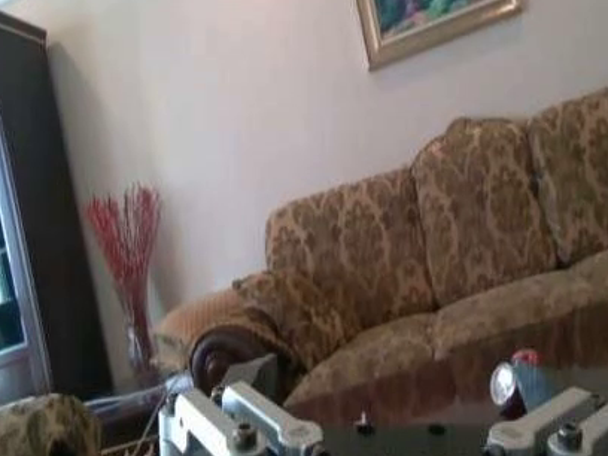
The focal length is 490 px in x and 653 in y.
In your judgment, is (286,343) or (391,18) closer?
(286,343)

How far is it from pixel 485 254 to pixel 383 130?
75.0 cm

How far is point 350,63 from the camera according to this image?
2.512 metres

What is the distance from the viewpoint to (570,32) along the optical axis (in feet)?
7.233

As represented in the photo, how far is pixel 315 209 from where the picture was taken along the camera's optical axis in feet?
7.531

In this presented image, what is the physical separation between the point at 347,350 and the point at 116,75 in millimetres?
1921

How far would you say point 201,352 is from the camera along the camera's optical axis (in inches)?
70.03

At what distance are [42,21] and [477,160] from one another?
8.487 ft

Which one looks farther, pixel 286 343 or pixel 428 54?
pixel 428 54

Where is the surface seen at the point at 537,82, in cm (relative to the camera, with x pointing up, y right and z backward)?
(53.8, 114.9, -225.6)

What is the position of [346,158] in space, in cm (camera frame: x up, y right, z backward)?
(27.3, 22.8, -253.2)

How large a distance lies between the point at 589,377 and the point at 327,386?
3.191 feet

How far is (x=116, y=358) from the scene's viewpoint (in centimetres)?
296.8

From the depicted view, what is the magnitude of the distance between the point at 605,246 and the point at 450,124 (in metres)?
0.822

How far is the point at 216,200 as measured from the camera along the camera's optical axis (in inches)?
108.03

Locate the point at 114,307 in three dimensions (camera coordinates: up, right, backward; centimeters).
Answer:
(-34.3, -108.2, -296.5)

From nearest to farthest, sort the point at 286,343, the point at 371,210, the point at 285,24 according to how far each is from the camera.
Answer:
the point at 286,343, the point at 371,210, the point at 285,24

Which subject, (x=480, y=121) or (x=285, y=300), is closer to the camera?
(x=285, y=300)

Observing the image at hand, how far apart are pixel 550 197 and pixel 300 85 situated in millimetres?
1328

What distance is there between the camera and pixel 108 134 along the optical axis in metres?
2.931

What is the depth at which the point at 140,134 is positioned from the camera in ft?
9.419

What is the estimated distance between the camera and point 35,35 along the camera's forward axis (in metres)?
2.909

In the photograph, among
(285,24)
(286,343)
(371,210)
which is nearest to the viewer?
(286,343)
